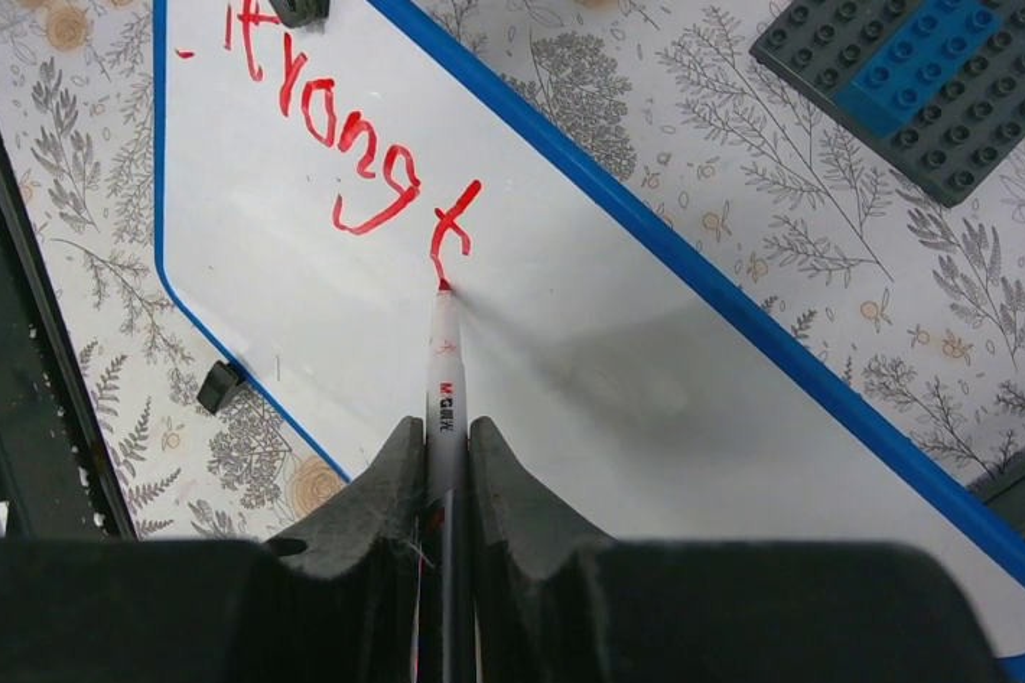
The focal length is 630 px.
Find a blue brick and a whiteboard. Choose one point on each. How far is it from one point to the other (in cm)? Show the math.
Blue brick: pixel (943, 51), depth ≈ 28.4 cm
Whiteboard: pixel (667, 410), depth ≈ 16.2 cm
Difference in the image plane ≈ 23.0 cm
Depth difference = 28.4 - 16.2 = 12.2 cm
Straight-line distance = √(difference in the image plane² + depth difference²) = √(23.0² + 12.2²) = 26.0 cm
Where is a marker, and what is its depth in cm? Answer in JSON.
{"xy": [446, 599], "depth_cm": 10.4}
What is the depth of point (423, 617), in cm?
10.3
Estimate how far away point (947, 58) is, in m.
0.284
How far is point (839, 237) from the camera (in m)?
0.311
